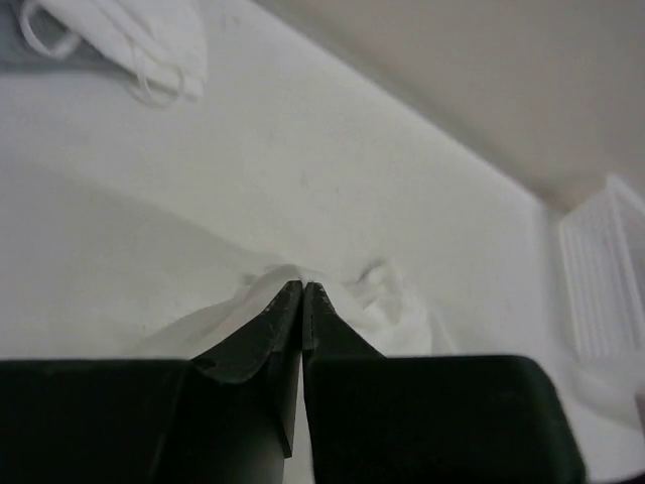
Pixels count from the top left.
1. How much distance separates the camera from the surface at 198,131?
Roughly 359 mm from the viewpoint.
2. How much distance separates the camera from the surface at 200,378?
Roughly 39 mm from the viewpoint.
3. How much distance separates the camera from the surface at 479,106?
Roughly 580 mm from the viewpoint.
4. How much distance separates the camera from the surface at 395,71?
Roughly 549 mm from the viewpoint.
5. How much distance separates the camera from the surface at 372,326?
Roughly 391 mm from the viewpoint.
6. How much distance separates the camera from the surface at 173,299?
Roughly 298 mm from the viewpoint.
